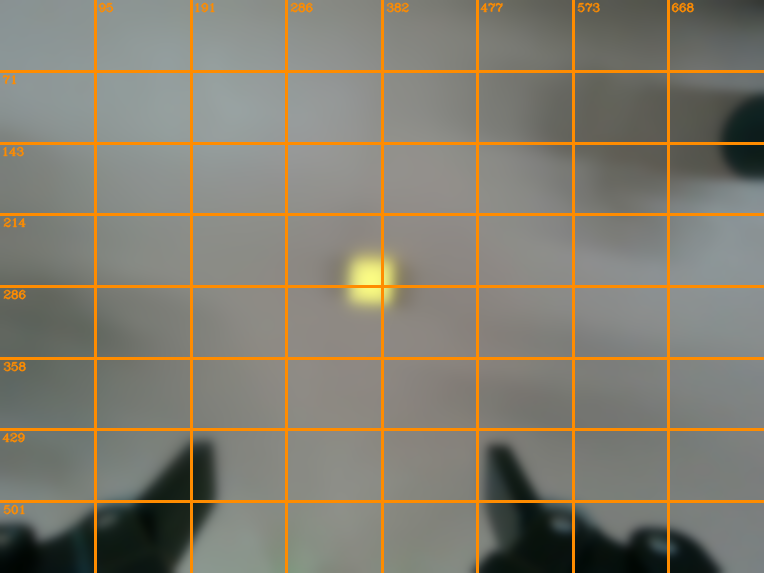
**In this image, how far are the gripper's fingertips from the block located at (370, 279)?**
37.5 cm

